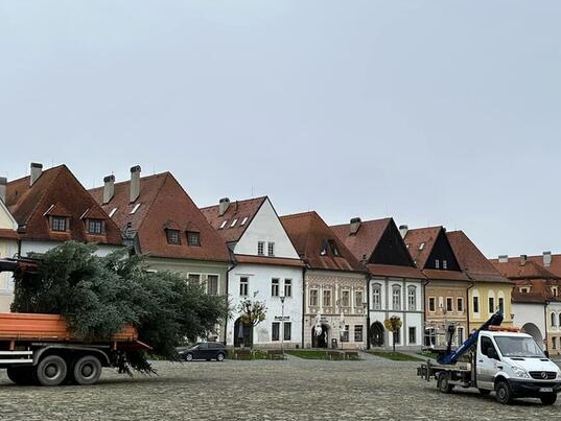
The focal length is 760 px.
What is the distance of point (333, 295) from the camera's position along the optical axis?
211 feet

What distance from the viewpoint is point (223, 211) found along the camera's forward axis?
6615 centimetres

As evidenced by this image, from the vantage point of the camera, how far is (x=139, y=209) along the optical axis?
193 ft

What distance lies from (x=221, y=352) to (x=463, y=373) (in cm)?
2478

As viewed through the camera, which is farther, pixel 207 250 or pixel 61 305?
pixel 207 250

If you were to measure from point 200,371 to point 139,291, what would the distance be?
9133 millimetres

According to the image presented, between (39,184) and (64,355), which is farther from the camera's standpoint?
(39,184)

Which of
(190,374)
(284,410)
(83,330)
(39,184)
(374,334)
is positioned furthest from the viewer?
(374,334)

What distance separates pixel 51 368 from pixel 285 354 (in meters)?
28.6

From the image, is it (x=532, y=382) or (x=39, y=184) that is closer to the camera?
(x=532, y=382)

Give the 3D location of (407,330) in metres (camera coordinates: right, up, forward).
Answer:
(11.67, -11.01, 68.50)

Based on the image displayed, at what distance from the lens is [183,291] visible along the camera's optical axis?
27.6 metres

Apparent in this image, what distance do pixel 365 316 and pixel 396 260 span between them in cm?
734

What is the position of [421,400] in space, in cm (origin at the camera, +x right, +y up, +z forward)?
(385, -520, 2038)

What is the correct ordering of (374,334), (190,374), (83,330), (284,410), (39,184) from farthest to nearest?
(374,334) → (39,184) → (190,374) → (83,330) → (284,410)

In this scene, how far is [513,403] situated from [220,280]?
39.5 m

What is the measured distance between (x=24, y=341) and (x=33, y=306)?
1797 millimetres

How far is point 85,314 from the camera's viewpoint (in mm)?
24378

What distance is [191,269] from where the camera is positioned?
56.8 m

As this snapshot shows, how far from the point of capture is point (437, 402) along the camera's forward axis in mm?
19856

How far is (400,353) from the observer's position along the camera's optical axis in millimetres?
58573

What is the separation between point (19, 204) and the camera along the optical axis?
184ft

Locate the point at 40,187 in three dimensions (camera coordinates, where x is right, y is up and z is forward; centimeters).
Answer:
(-1708, 160, 5577)
